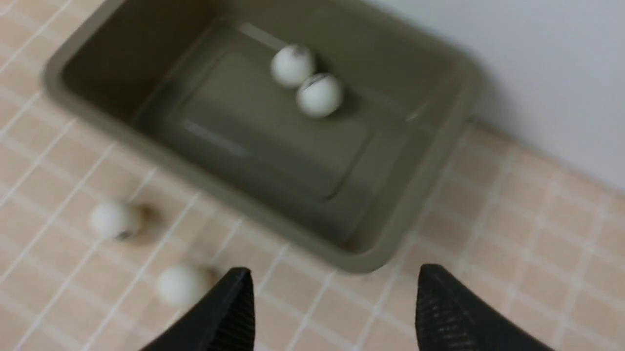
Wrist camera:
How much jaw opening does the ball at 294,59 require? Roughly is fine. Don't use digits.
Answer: two inches
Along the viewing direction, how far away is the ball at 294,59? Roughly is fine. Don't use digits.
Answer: seventeen inches
